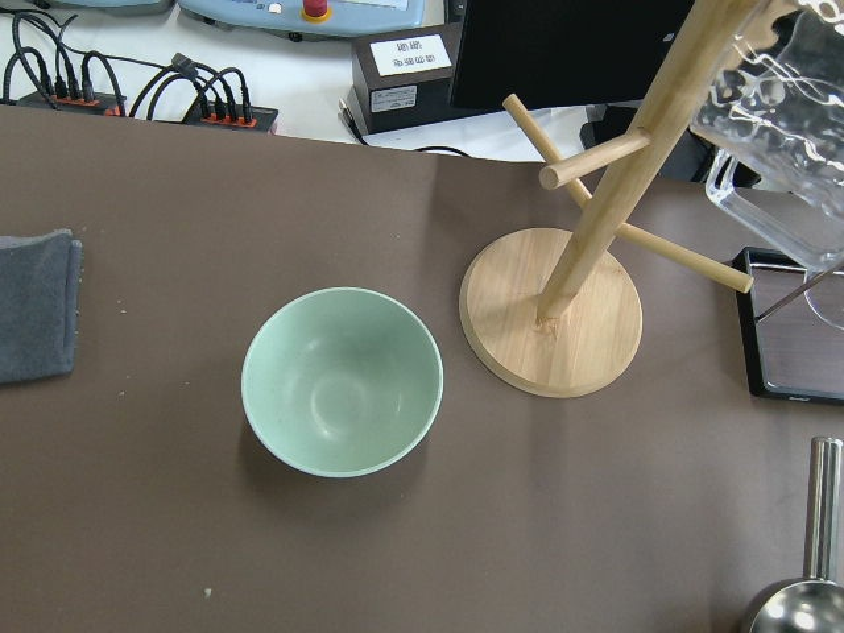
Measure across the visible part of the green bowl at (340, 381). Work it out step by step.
Physical size ≈ 13.3 cm
Edges: (241, 382), (442, 382)
Apparent size = 442 - 241 = 201 px
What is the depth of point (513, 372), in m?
0.468
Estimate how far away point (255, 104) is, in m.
0.702
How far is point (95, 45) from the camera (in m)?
0.724
